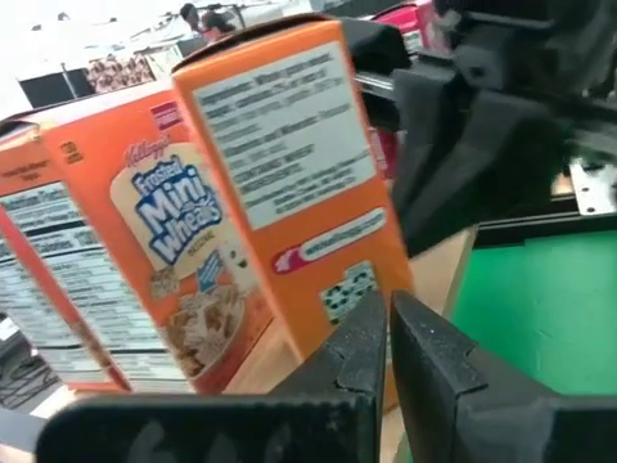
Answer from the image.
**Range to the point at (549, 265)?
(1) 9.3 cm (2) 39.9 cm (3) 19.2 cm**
2

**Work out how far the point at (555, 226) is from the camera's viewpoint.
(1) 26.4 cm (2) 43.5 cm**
2

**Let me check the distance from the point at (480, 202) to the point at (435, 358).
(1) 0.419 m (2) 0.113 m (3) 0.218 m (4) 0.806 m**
2

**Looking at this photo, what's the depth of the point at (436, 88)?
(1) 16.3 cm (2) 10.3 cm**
1

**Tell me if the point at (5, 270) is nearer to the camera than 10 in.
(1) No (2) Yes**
2

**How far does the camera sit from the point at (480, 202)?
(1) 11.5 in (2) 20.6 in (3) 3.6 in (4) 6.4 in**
4

